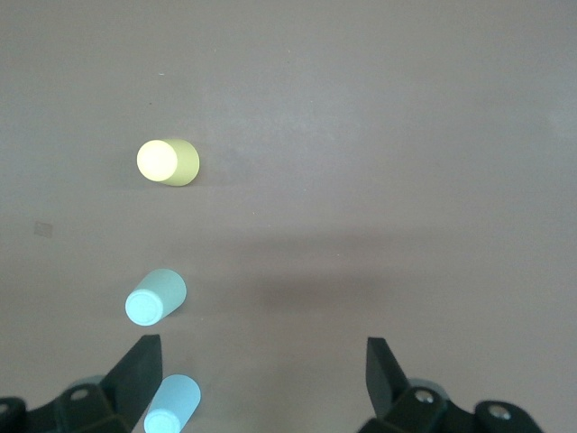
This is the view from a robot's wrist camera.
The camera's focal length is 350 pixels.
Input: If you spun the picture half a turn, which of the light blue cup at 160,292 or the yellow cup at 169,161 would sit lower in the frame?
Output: the yellow cup
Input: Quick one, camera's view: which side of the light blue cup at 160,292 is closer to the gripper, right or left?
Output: right
